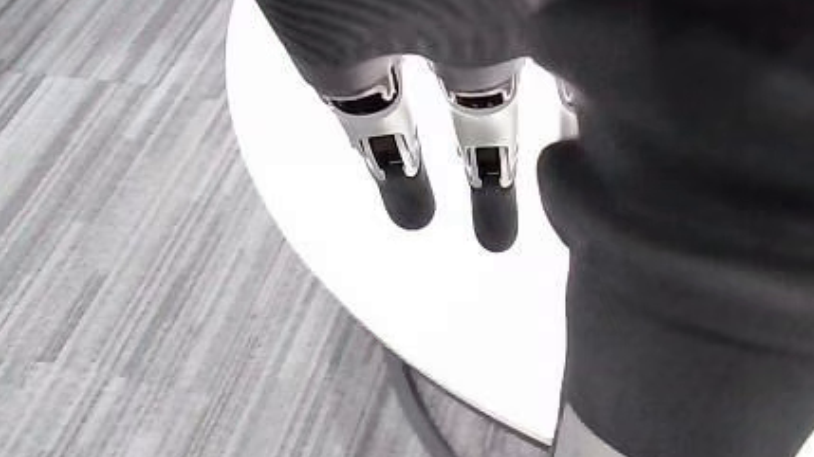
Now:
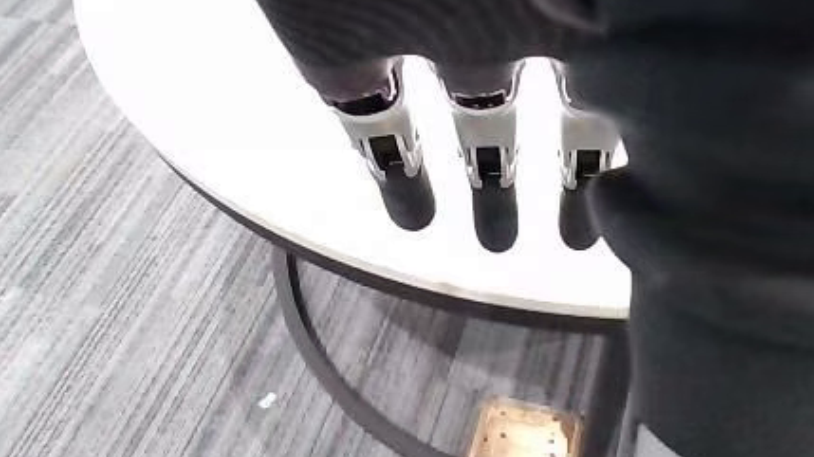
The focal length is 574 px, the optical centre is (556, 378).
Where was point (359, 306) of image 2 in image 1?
hidden
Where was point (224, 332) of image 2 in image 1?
[337, 417]
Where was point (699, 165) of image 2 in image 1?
on the gripper
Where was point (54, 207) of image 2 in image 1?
[148, 287]
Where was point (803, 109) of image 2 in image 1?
on the gripper
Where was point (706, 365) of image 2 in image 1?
on the gripper
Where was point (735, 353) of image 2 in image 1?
on the gripper
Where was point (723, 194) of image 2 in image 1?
on the gripper
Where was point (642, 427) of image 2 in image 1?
on the gripper
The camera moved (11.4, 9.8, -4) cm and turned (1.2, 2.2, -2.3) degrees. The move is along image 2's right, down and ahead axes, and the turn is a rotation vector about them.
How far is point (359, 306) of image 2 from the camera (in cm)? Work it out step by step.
Same point in image 1: hidden, so can't triangulate
Depth ≈ 68.4 cm
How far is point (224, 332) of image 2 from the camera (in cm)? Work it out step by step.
Same point in image 1: (337, 417)
Lens distortion: small
With the camera's turn undone = (337, 417) rotated by (-1.2, -2.2, 2.3) degrees = (309, 420)
Parallax in y = 420 − 332 = 88 px
Pixels from centre = 420 − 378 = 42 px
Depth = (focal length × move down − pixels from centre × move ahead) ÷ parallax = (574 × 9.8 − 42 × (-4)) ÷ 88 = (5625.2 − (-168)) ÷ 88 = 5793.2 ÷ 88 = 65.8 cm
